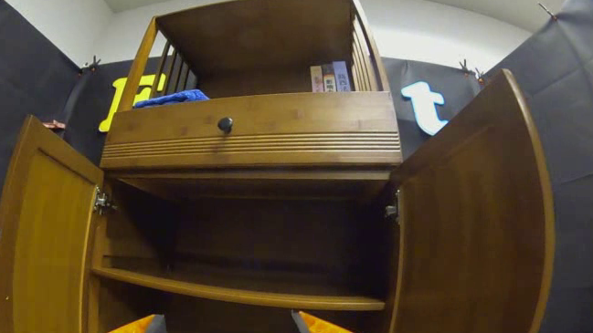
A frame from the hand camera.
sensor-to-point at (182,231) distance (cm) ... 81.3
sensor-to-inner shelf at (238,293) distance (cm) ... 46.4
sensor-to-point at (176,190) distance (cm) ... 62.3
